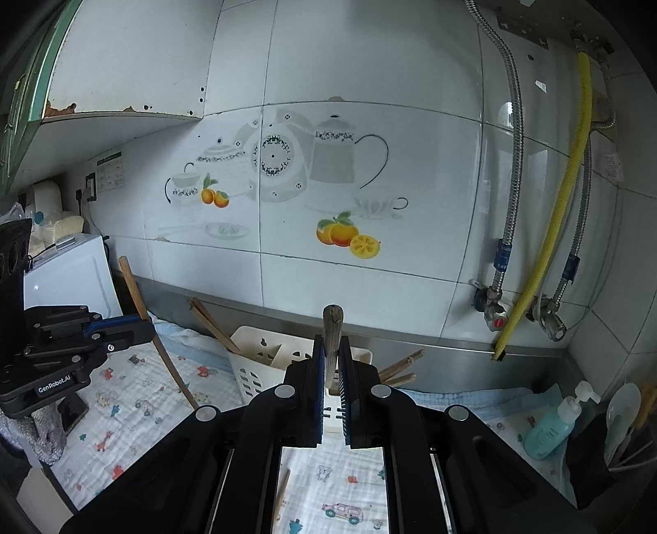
| farther item, the surface at x=308, y=193 vs the surface at x=125, y=242 | surface at x=125, y=242 |
| camera range to the surface at x=324, y=234 (inches) | 15.2 |
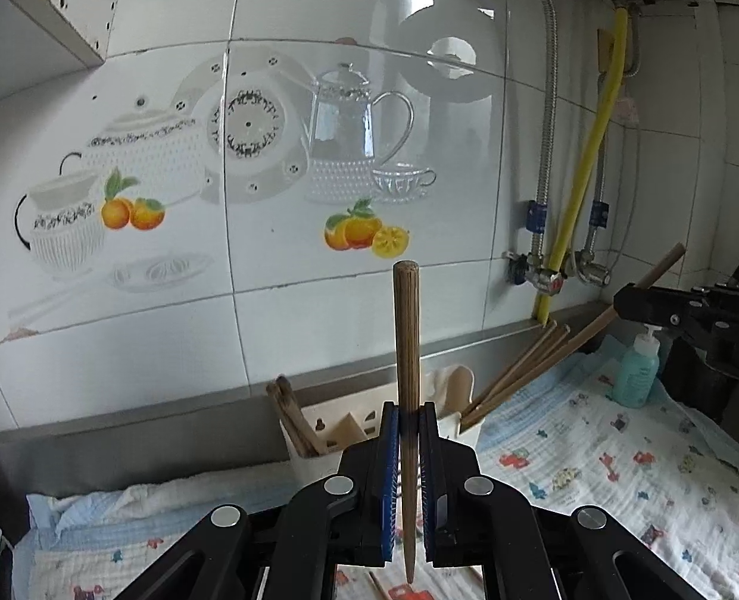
| farther item, the surface at x=657, y=56 vs the surface at x=695, y=278 | surface at x=695, y=278 |
| camera range to the surface at x=499, y=221 (inches) | 18.2 |
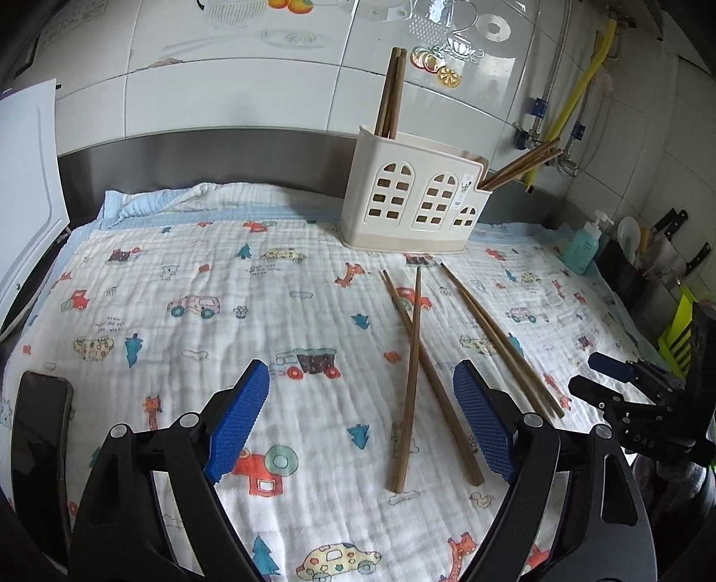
| farther item, the surface at x=441, y=149 vs the surface at x=187, y=368 | surface at x=441, y=149 |
| camera range to the surface at x=555, y=280 (inches) | 16.5 |
